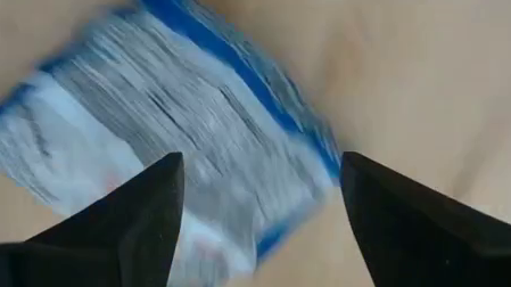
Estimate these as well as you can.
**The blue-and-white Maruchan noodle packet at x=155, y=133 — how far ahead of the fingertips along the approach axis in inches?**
1.8 inches

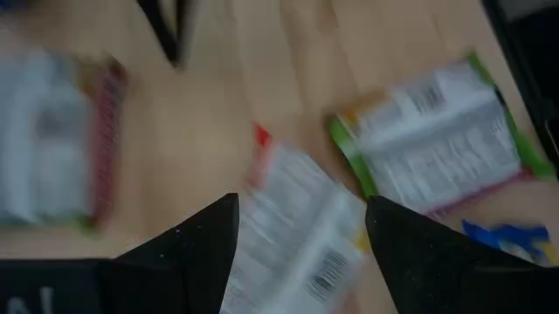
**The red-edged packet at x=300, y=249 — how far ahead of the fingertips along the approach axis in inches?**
3.1 inches

